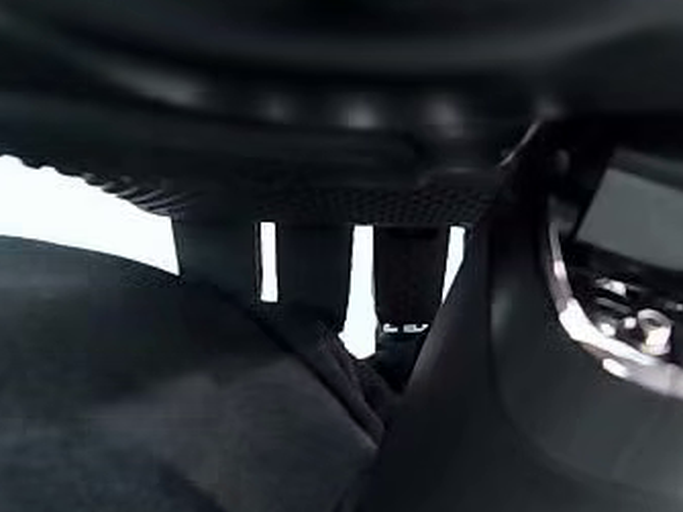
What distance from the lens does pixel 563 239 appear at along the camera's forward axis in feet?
0.207

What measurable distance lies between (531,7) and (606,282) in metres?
0.028

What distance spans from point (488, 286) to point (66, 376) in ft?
0.229

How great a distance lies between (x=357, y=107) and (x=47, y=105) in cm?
2.9

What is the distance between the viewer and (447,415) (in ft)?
0.228

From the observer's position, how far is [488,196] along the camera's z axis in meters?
0.081

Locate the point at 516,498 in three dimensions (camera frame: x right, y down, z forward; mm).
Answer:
(19, 27, 64)

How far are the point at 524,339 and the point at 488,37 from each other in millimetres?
28

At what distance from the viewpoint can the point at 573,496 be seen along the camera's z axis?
0.061 m

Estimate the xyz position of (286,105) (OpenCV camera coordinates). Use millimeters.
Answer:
(-5, -14, 61)

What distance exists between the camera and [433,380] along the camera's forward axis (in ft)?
0.238

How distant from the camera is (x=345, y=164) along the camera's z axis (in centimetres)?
6.8

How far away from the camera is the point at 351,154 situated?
66 millimetres

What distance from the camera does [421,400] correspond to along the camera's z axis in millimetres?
75

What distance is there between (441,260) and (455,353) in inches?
2.27

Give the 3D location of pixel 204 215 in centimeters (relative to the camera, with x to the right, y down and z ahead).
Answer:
(-2.0, -0.6, 9.2)

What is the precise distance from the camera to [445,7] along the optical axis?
0.050 metres
